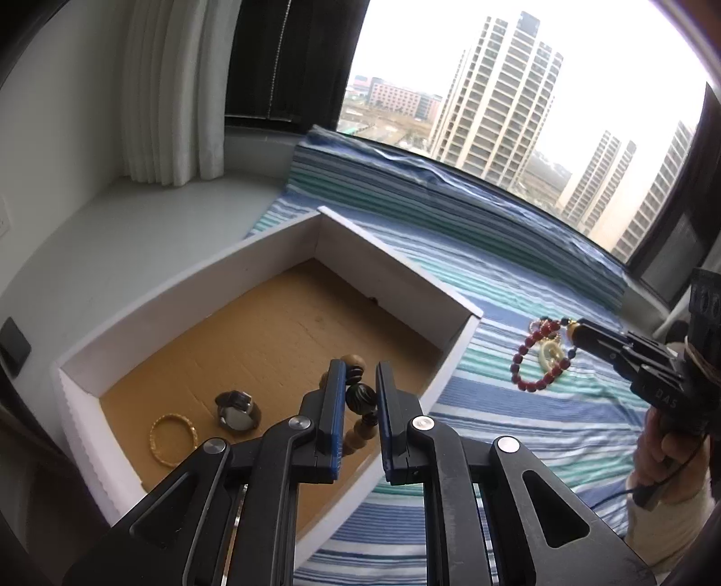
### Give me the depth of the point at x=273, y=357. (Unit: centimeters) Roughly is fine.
36 cm.

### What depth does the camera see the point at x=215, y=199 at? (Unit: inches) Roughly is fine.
24 in.

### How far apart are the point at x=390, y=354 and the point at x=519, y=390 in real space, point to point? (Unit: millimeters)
242 mm.

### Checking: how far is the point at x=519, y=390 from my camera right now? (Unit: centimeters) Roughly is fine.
40 cm.

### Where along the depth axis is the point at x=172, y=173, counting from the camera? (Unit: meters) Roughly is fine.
0.59 m.

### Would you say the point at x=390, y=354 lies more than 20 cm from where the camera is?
Yep.

